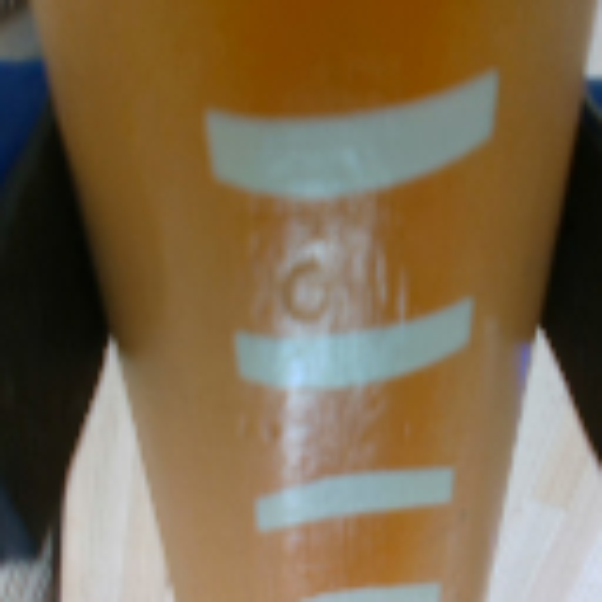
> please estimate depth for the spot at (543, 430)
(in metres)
0.419 m
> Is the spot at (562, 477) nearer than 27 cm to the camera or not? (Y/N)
N
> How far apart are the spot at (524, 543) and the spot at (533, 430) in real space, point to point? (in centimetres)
8.3 cm
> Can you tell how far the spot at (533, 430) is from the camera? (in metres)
0.420 m
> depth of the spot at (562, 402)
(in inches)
16.1 in
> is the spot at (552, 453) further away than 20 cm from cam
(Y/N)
Y
